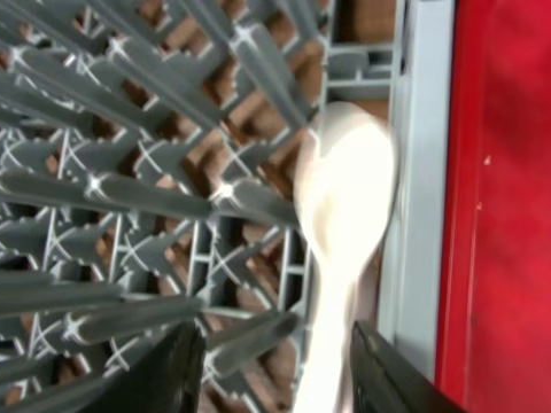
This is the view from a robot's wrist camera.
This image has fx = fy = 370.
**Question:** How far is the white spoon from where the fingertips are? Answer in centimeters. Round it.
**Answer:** 6

